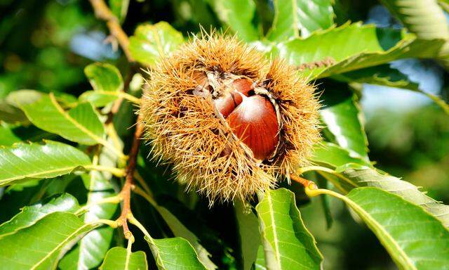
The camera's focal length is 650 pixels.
1. the spiny husk, width
I need it in meters.
0.077 m
2. Which lies at the greater depth: the green leaf at pixel (353, 48) or the brown chestnut nut at pixel (256, 125)?
The green leaf
3. real length of the brown chestnut nut at pixel (256, 125)? I need it in meters.
0.030 m
4. What distance is the spiny husk from the camera at? I need it in meters.
0.278 m
